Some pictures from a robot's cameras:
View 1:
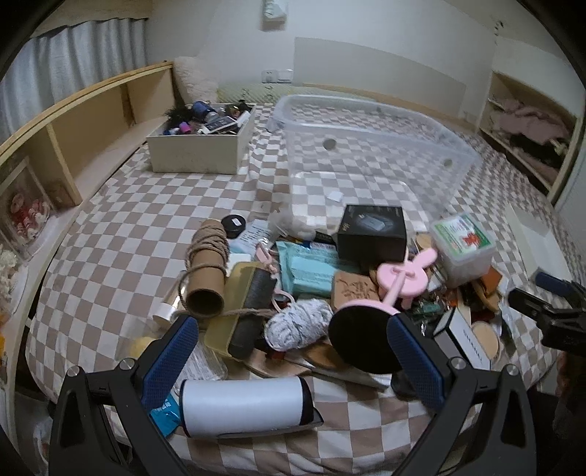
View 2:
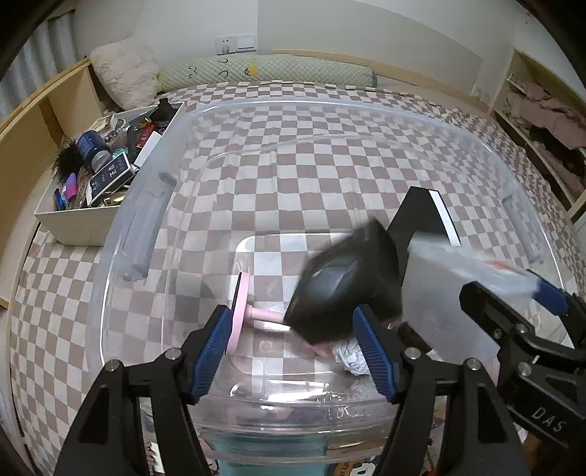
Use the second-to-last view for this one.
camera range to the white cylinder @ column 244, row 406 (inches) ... 6.4
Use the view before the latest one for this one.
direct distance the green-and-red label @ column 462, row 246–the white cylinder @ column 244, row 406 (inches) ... 13.4
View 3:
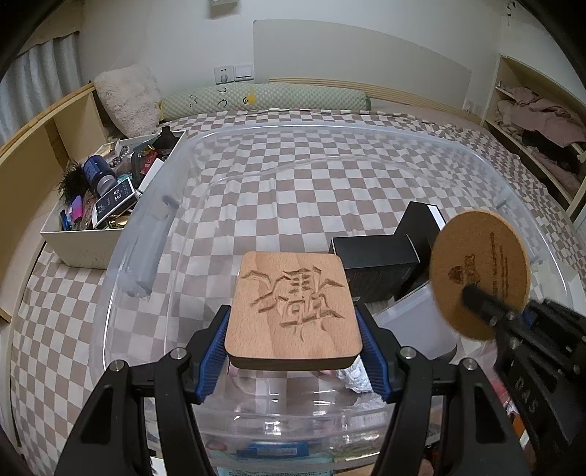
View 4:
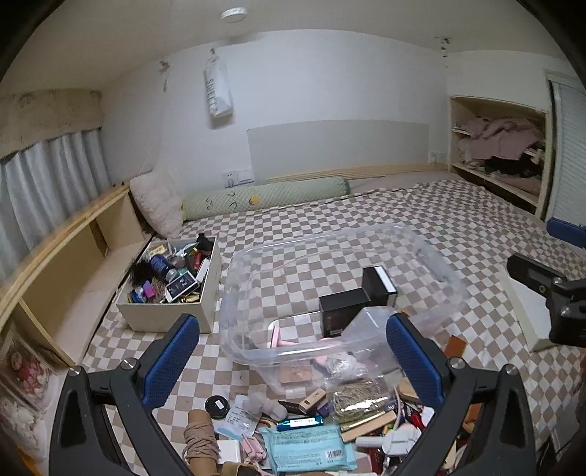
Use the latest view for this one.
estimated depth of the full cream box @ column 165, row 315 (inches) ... 18.7
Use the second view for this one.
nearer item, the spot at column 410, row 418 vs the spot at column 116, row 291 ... spot at column 410, row 418
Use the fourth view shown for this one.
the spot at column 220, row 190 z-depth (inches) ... 43.8
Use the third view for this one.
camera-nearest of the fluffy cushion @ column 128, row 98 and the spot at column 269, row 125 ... spot at column 269, row 125
